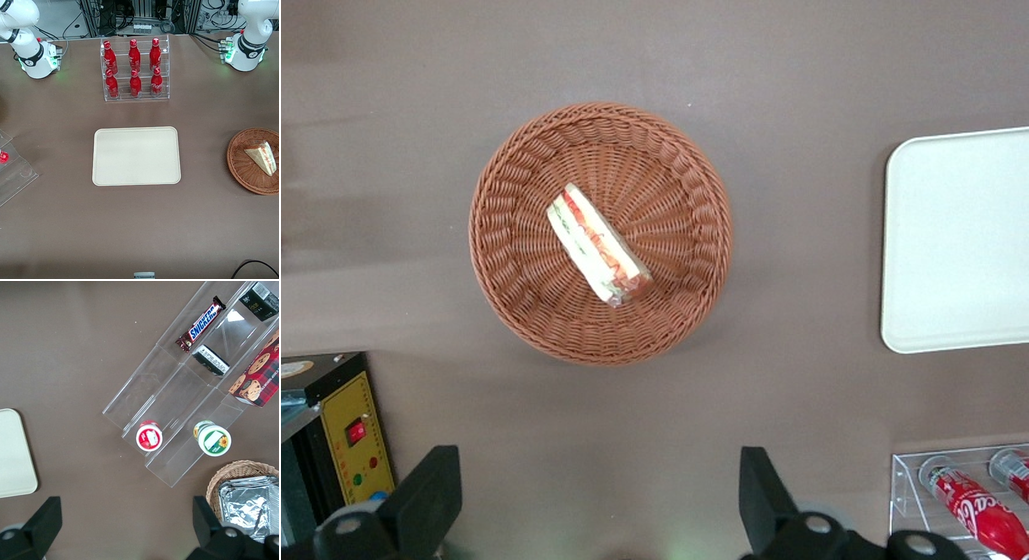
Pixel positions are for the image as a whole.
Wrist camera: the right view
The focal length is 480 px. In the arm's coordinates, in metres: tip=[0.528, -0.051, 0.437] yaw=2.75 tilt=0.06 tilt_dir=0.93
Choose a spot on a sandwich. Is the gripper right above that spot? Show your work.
Sandwich: at (597, 246)
Going straight down, the gripper lands at: (630, 281)
Error right in the picture ≈ -0.034 m
Error up in the picture ≈ 0.032 m
Picture right, in the arm's axes = (cos(yaw), sin(yaw)) = (cos(2.75), sin(2.75)) = (-0.924, 0.382)
Picture up, in the arm's axes = (-sin(yaw), cos(yaw)) = (-0.382, -0.924)
Move = error right × picture right + error up × picture up = -0.034 × (-0.924, 0.382) + 0.032 × (-0.382, -0.924) = (0.019, -0.043) m
Goal = tip + move = (0.528, -0.051) + (0.019, -0.043) = (0.547, -0.094) m
Length of the move = √(0.019² + (-0.043)²) = 0.047 m
Lined up (within 0.02 m)? 0.047 ≥ 0.02, so no
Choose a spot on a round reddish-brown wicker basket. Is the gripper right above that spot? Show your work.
Round reddish-brown wicker basket: at (508, 283)
Going straight down, the gripper lands at: (630, 281)
Error right in the picture ≈ -0.149 m
Error up in the picture ≈ -0.017 m
Picture right, in the arm's axes = (cos(yaw), sin(yaw)) = (cos(2.75), sin(2.75)) = (-0.924, 0.382)
Picture up, in the arm's axes = (-sin(yaw), cos(yaw)) = (-0.382, -0.924)
Move = error right × picture right + error up × picture up = -0.149 × (-0.924, 0.382) + (-0.017) × (-0.382, -0.924) = (0.144, -0.041) m
Goal = tip + move = (0.528, -0.051) + (0.144, -0.041) = (0.672, -0.092) m
Length of the move = √(0.144² + (-0.041)²) = 0.150 m
Lined up (within 0.02 m)? 0.150 ≥ 0.02, so no
